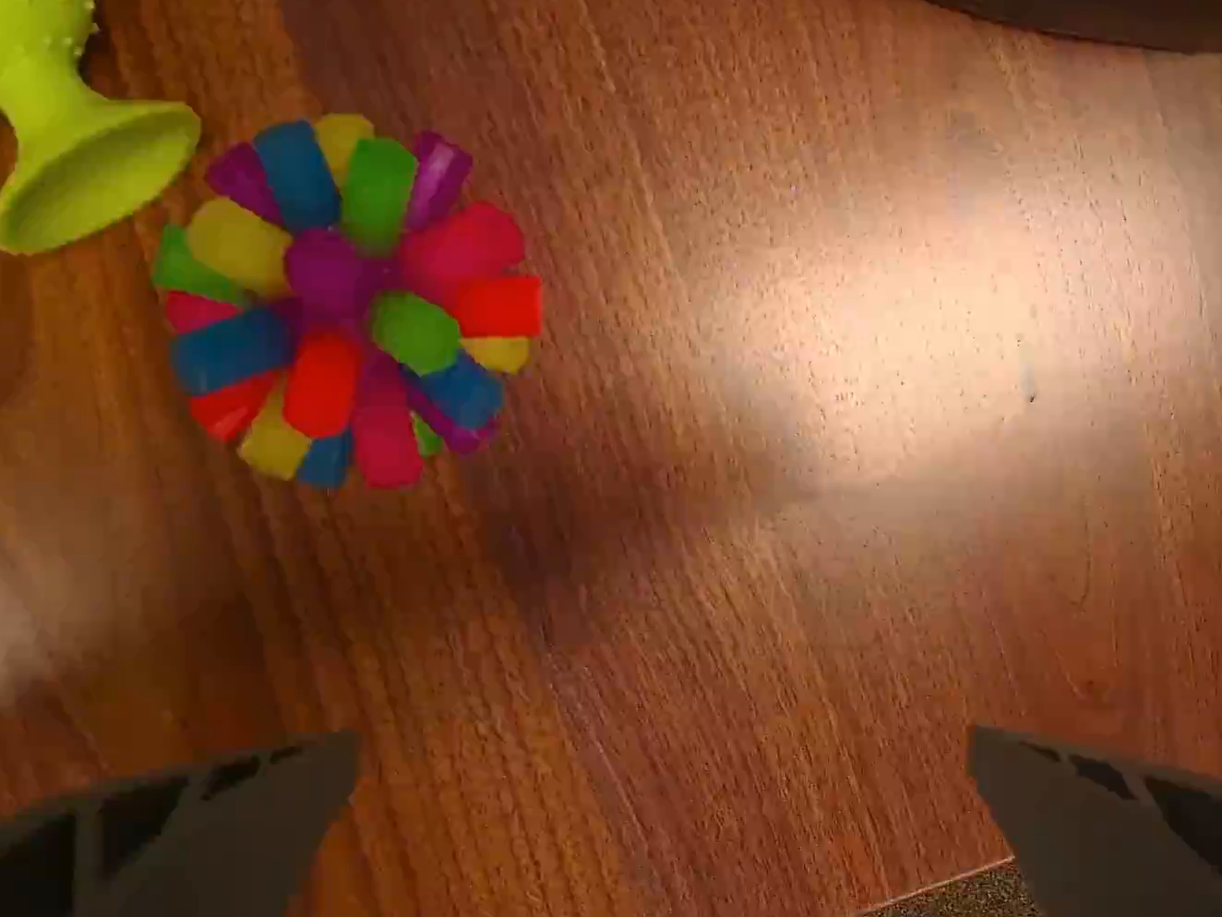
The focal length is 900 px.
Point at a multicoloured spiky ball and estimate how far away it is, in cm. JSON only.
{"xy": [354, 310], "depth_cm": 15.4}
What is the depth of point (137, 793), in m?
0.08
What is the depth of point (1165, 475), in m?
0.23
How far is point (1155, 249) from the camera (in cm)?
21.3
